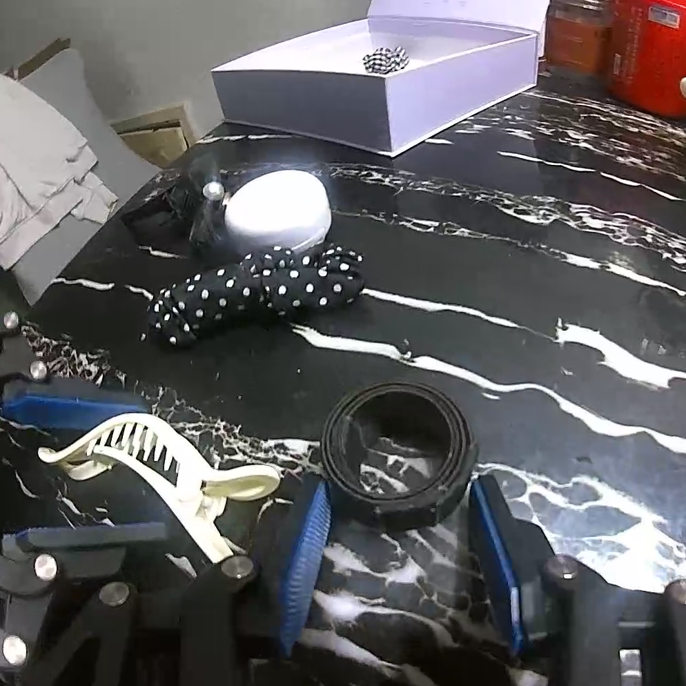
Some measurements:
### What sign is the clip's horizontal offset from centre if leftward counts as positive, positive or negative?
positive

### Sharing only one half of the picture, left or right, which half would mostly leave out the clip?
right

